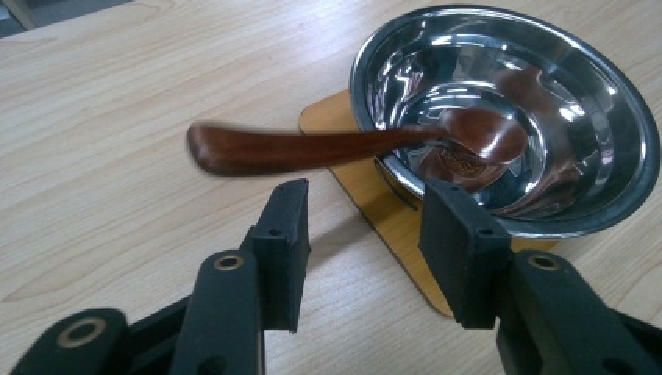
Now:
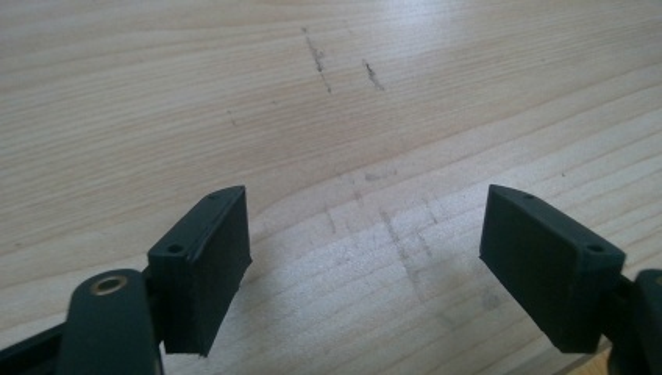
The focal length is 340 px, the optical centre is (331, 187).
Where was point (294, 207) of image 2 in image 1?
out of view
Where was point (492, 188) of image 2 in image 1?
on the gripper
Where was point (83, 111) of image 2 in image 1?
out of view
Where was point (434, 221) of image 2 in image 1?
out of view
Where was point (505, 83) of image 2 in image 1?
out of view
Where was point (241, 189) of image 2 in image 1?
on the gripper
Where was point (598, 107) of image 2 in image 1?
out of view
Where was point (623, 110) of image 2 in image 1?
out of view
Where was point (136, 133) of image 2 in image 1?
out of view
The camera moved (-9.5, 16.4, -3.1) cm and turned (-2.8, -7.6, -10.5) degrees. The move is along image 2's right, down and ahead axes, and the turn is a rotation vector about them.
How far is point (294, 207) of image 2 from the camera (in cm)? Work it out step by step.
Match in image 1: out of view, so can't triangulate
Depth ≈ 12.3 cm
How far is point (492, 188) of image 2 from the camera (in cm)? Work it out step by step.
Match in image 1: it moves with the camera, so can't triangulate
Depth ≈ 9.3 cm
